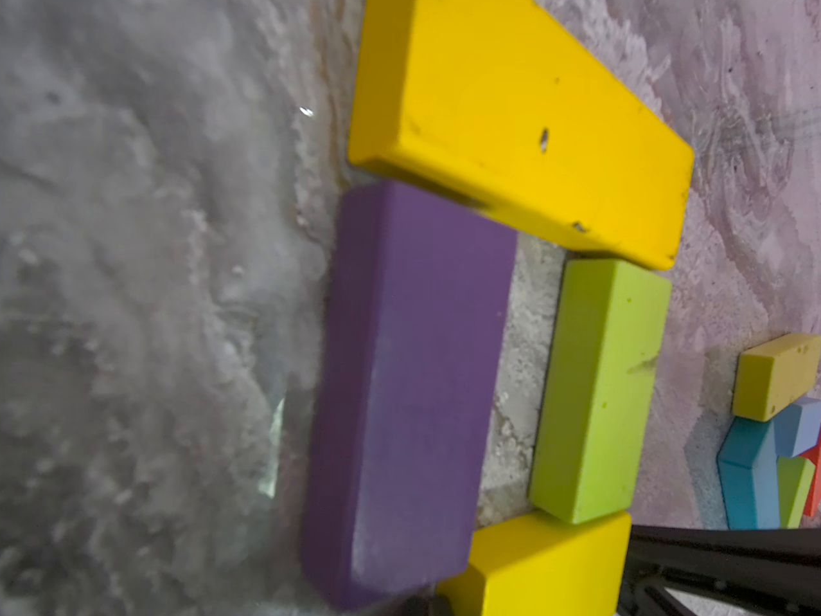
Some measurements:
Prompt: Across, is the purple block near column 422, row 271 bigger than 50 mm? Yes or no?
Response: no

Prompt: The lime green block near column 615, row 298 — real length?
Response: Roughly 59 mm.

Prompt: Check the length of the purple block near column 422, row 271.
Response: around 60 mm

Prompt: Which has the larger distance to the camera, the long yellow block near column 491, row 113 or the short yellow block near column 777, row 368?
Response: The short yellow block is farther.

Prompt: How far off is the lime green block near column 615, row 298 from whoever took this picture?
Response: Roughly 100 mm.

Prompt: Tell me the distance between the camera and the purple block near column 422, row 271.
Response: It's about 65 mm away.

Prompt: Checking: how far is the lime green block near column 615, row 298 from the short yellow block near column 777, row 368?
Response: Just about 154 mm.

